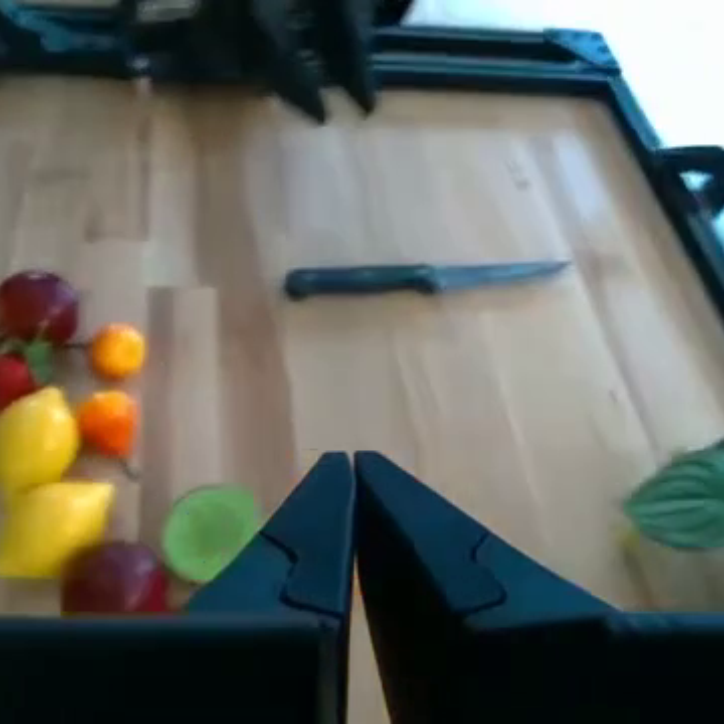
Operator: Can the hand, opened 90 millimeters, get around the lemon @ <55, 523>?
[A] No
[B] Yes
Robot: B
Operator: the depth at the lemon @ <55, 523>?
[A] 539 millimeters
[B] 301 millimeters
Robot: B
Operator: What's the distance from my viewpoint to the halved kiwi?
[A] 639 millimeters
[B] 156 millimeters
[C] 316 millimeters
Robot: C
